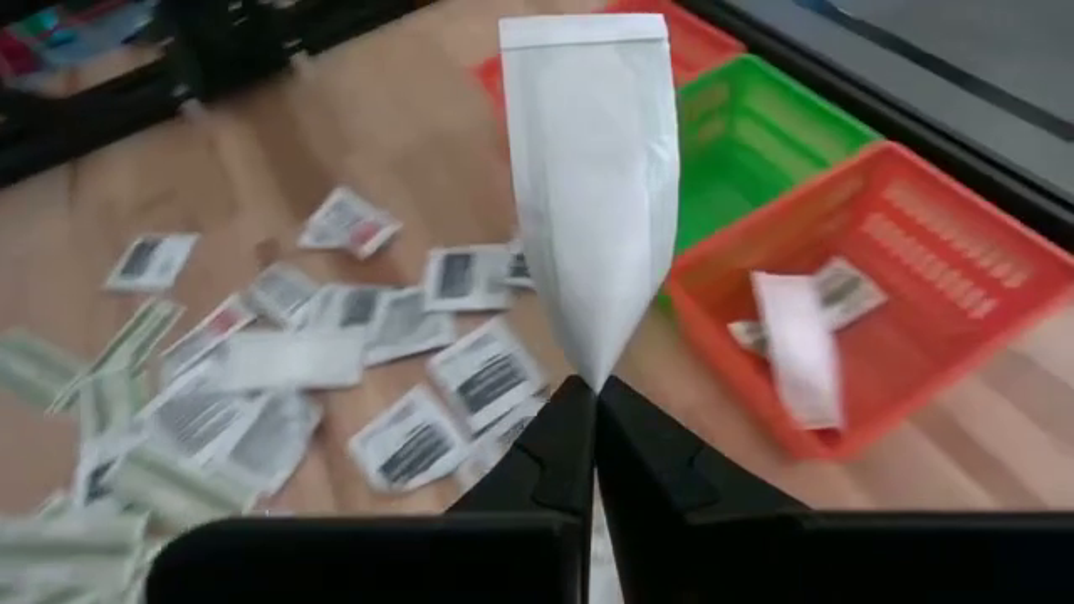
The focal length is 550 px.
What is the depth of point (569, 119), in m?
0.108
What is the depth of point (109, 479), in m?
0.300
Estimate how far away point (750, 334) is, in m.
0.287
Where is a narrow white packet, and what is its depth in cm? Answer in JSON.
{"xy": [802, 354], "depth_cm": 26.6}
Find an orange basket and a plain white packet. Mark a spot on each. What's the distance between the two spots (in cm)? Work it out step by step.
Orange basket: at (970, 275), depth ≈ 27.4 cm
Plain white packet: at (588, 61), depth ≈ 11.0 cm
Gap across the image ≈ 21.0 cm
Depth gap = 27.4 - 11.0 = 16.4 cm
Distance = √(gap across the image² + depth gap²) = √(21.0² + 16.4²) = 26.6 cm
